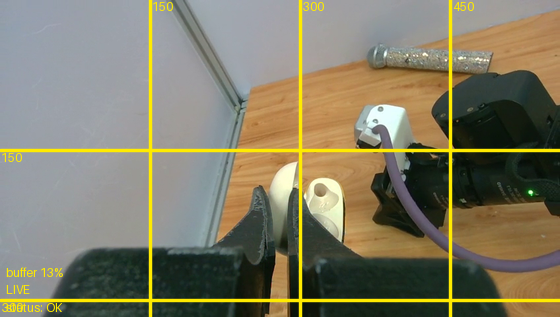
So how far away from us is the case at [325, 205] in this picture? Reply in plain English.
The case at [325, 205] lies at roughly 159 mm from the camera.
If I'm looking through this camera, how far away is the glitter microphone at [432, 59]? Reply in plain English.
Along the camera's viewing axis, the glitter microphone at [432, 59] is 550 mm out.
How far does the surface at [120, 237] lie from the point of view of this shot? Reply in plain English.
Seen from the camera, the surface at [120, 237] lies at a depth of 386 mm.
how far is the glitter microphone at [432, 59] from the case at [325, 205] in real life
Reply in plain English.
From the case at [325, 205] to the glitter microphone at [432, 59] it is 522 mm.
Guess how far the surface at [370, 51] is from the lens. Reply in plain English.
From where the picture was taken, the surface at [370, 51] is about 616 mm away.
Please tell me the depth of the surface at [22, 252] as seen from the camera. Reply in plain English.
The z-distance from the camera to the surface at [22, 252] is 282 mm.
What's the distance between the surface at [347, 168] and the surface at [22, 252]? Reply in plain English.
As the crow flies, the surface at [347, 168] to the surface at [22, 252] is 432 mm.
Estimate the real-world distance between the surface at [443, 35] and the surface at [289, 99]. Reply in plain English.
Taking depth into account, the surface at [443, 35] and the surface at [289, 99] are 367 mm apart.
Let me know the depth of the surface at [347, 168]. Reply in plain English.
The z-distance from the camera to the surface at [347, 168] is 492 mm.
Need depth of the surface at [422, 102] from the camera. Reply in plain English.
The picture puts the surface at [422, 102] at a depth of 530 mm.
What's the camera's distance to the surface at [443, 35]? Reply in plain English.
The distance from the camera to the surface at [443, 35] is 622 mm.
